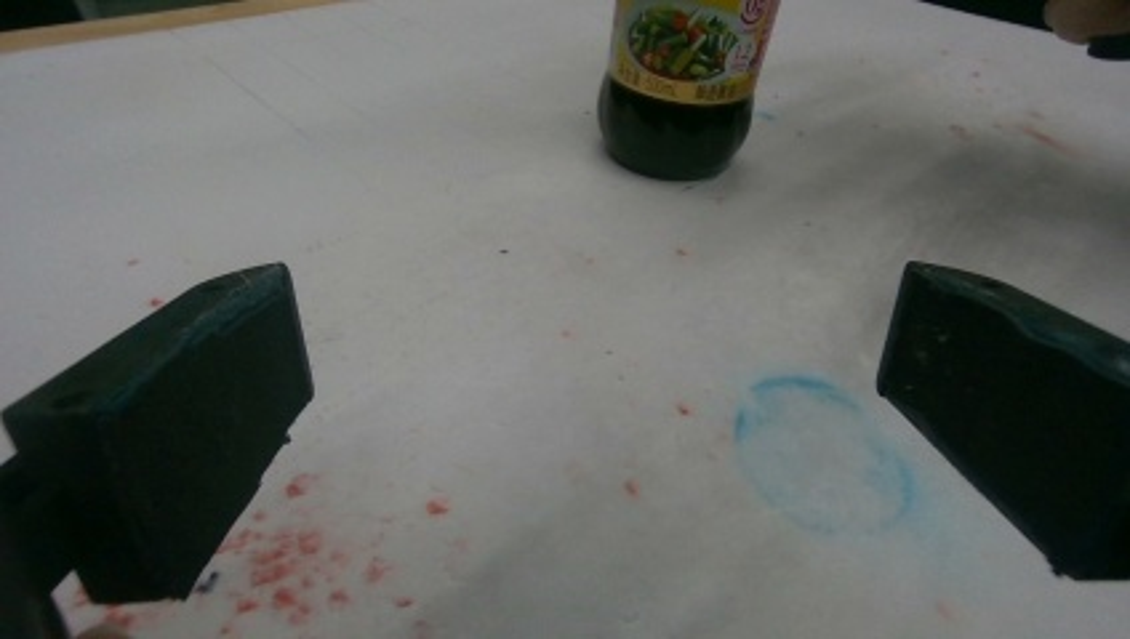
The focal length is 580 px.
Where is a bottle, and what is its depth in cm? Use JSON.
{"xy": [688, 46], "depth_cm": 25.9}
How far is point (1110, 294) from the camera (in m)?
0.256
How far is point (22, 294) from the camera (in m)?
0.204
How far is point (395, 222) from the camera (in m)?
0.259
